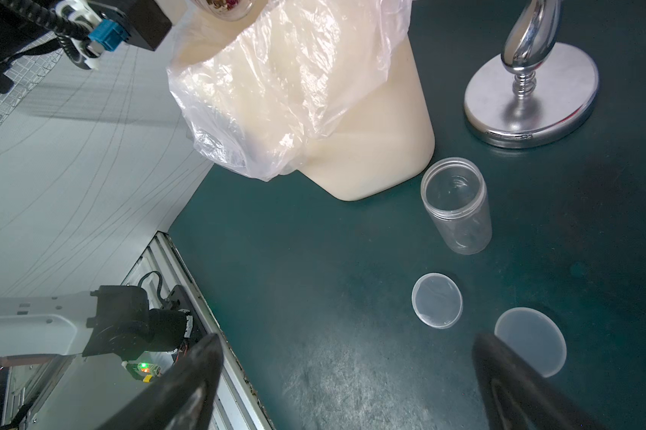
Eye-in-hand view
1. How far is the translucent lid at <436, 295> beyond where the jaws currently end, along the gripper axis? (in inches)
6 in
2. Relative to the gripper, is the translucent lid at <436, 295> on the left?
No
